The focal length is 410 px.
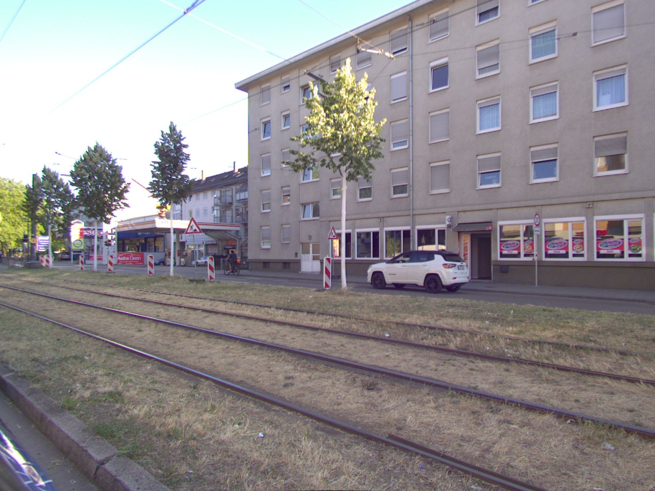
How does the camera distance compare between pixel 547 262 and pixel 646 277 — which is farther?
pixel 547 262

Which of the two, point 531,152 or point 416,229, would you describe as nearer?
point 531,152

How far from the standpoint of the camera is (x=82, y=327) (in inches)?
315

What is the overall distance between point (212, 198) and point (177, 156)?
152ft

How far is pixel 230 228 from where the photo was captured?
53114 millimetres

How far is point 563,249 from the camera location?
702 inches

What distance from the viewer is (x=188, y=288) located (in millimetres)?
16547

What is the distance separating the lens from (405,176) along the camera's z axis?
23077 millimetres

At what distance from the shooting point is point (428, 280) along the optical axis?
1567cm

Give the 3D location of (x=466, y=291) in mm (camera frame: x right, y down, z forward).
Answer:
(5485, 1735, 15952)

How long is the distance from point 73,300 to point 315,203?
17.2 meters

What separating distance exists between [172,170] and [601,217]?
63.9 feet

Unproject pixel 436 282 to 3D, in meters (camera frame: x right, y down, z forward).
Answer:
(4.12, 1.37, 15.41)

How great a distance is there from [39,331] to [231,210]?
54.2 metres

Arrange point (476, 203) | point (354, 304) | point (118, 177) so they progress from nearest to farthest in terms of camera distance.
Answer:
point (354, 304)
point (476, 203)
point (118, 177)

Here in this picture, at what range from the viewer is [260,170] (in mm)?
31622

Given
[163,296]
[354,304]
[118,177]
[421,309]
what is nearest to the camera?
[421,309]

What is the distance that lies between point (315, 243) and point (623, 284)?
17.2 meters

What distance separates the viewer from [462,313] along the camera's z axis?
8966 millimetres

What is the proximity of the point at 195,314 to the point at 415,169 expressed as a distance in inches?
633

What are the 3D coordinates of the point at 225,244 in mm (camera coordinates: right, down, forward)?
(-15153, -129, 61248)

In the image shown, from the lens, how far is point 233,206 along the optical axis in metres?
59.9

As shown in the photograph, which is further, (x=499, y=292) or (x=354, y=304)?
(x=499, y=292)
